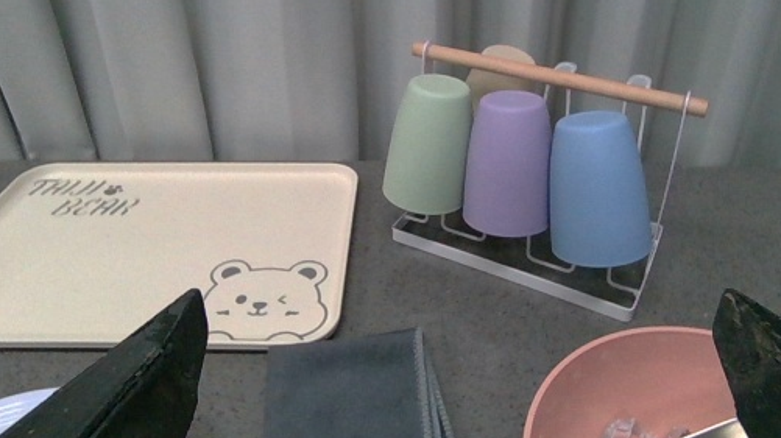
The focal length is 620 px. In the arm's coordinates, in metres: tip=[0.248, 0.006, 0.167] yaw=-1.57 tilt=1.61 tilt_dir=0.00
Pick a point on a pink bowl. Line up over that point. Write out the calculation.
Pink bowl: at (657, 376)
Spot straight below the gripper: below the picture
Offset right in the picture ≈ 0.144 m
Offset up in the picture ≈ 0.197 m
Picture right, in the arm's axes = (cos(yaw), sin(yaw)) = (cos(-1.57), sin(-1.57)) = (0.001, -1.000)
Picture up, in the arm's axes = (-sin(yaw), cos(yaw)) = (1.000, 0.001)
Move = offset right · picture right + offset up · picture up = 0.144 · (0.001, -1.000) + 0.197 · (1.000, 0.001) = (0.197, -0.144) m
Target = tip + move = (0.248, 0.006) + (0.197, -0.144) = (0.445, -0.138) m
Distance to move = √(0.197² + (-0.144)²) = 0.244 m
Lined up already (within 0.02 m)? 0.244 ≥ 0.02, so no
